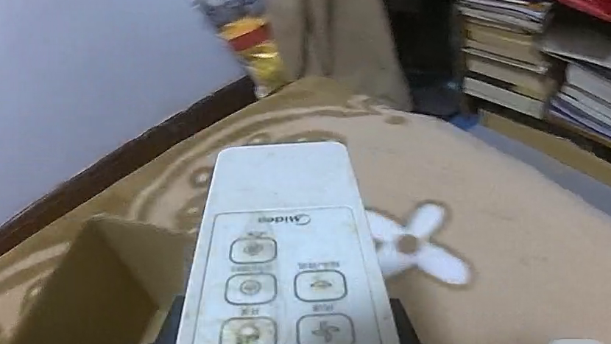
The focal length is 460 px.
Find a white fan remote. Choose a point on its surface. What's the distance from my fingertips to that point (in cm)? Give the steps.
Where the fingertips would meet: pixel (288, 319), depth ≈ 12.9 cm
White fan remote: pixel (289, 286), depth ≈ 11.1 cm
Forward = object depth - fingertip depth = 11.1 - 12.9 = -1.8 cm
Right of the fingertips ≈ 0.0 cm
Down from the fingertips ≈ -1.4 cm
Straight-line distance = √(forward² + right² + down²) = √((-1.8)² + 0.0² + (-1.4)²) = 2.3 cm
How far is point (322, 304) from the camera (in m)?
0.106
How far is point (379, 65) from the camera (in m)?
1.074
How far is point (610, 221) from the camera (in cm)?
31.4
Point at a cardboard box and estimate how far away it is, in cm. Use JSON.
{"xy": [112, 293], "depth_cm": 28.0}
